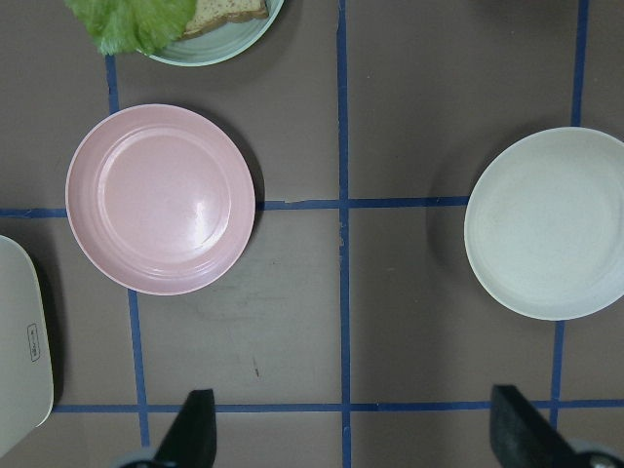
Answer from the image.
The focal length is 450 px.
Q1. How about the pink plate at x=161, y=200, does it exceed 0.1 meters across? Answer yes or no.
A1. yes

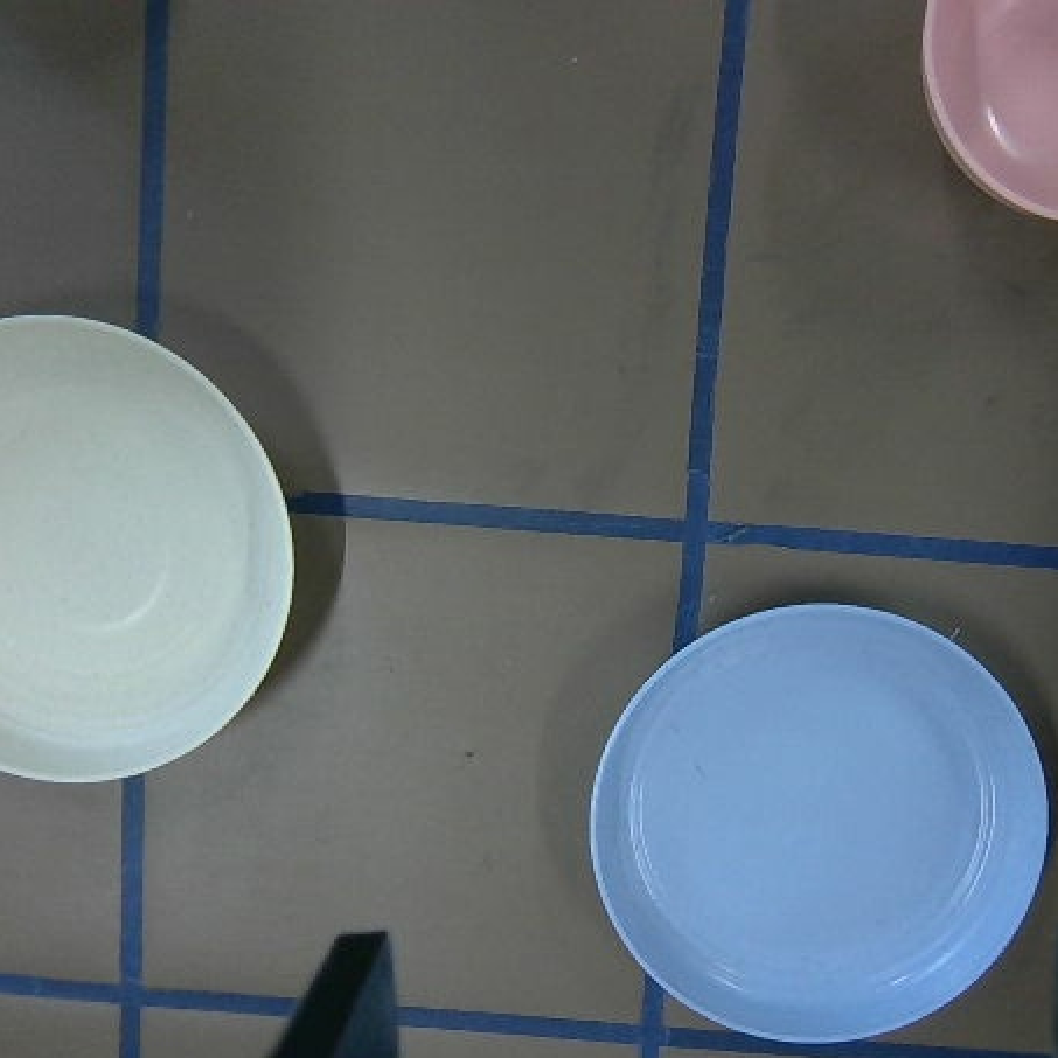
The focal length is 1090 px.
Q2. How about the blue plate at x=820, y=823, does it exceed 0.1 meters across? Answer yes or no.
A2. yes

